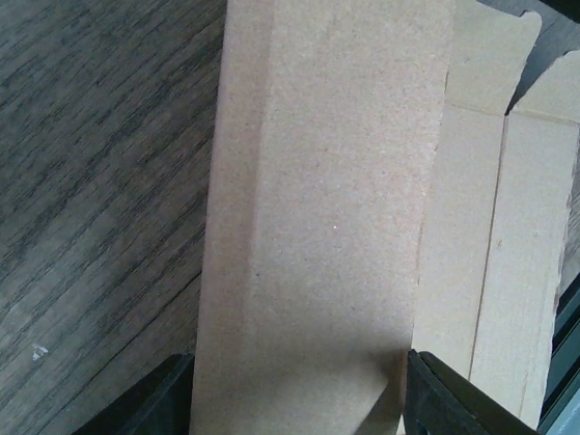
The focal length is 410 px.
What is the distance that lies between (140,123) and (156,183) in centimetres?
2.3

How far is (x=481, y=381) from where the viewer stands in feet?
0.686

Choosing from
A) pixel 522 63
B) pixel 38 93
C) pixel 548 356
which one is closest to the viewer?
pixel 38 93

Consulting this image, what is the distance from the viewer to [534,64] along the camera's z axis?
209mm

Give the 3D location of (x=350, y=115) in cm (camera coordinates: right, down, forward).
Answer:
(1.1, -1.9, 7.6)

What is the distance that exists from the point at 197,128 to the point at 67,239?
6.3 cm

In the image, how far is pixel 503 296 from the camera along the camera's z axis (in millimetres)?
212

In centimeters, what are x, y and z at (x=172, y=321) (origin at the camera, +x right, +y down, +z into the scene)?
(-4.8, 4.3, 16.7)

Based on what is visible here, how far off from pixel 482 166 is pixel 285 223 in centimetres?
15.8

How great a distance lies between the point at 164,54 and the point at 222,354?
12.2 centimetres

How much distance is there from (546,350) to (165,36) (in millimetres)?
257

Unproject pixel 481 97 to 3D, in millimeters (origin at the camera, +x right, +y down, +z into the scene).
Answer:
(89, -56, 186)

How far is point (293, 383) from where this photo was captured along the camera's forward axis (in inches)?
3.06

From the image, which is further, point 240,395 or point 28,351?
point 28,351

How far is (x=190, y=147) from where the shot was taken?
0.161 metres

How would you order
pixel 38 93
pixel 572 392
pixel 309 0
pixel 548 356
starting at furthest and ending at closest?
pixel 572 392
pixel 548 356
pixel 38 93
pixel 309 0

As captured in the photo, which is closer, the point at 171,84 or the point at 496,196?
the point at 171,84

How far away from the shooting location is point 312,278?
3.03 inches

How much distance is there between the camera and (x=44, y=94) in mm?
142

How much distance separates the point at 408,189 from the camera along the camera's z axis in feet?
0.266

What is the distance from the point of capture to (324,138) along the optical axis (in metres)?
0.075

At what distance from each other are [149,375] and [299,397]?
2.9 cm

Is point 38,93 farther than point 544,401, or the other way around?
point 544,401
